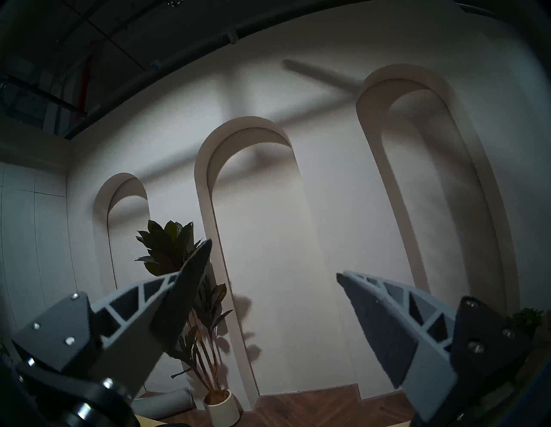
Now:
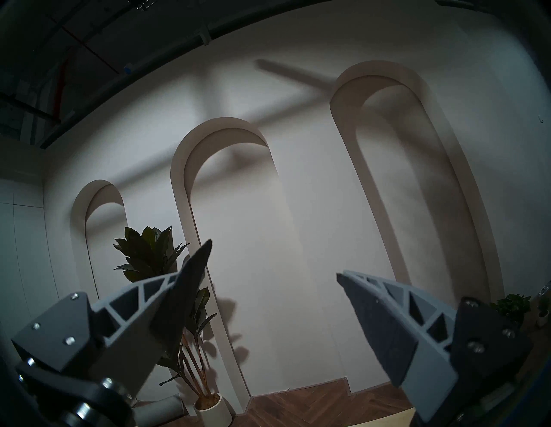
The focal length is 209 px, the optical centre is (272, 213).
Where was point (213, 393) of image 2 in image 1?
[223, 388]
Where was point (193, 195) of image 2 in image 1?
[215, 192]
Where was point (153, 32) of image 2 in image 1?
[179, 30]
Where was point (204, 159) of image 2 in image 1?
[227, 157]
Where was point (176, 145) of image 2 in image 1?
[201, 143]
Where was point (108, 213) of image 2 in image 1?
[131, 206]
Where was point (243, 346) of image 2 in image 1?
[256, 345]
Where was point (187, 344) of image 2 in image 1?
[201, 338]
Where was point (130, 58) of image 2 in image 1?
[156, 55]
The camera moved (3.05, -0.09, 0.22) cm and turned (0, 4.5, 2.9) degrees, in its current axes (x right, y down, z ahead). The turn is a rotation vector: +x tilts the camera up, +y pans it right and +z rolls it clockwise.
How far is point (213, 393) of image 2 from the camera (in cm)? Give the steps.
In image 1: (223, 388)
Lens distortion: too large to triangulate
Depth by eye ≈ 136.8 cm
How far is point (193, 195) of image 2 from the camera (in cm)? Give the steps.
In image 1: (215, 192)
Lens distortion: small
With the camera's turn undone = (215, 192) rotated by (0, -4.5, -2.9) degrees = (196, 195)
Parallax in x = 196 − 193 = 3 px, too small to triangulate
Depth by eye ≈ 175.0 cm
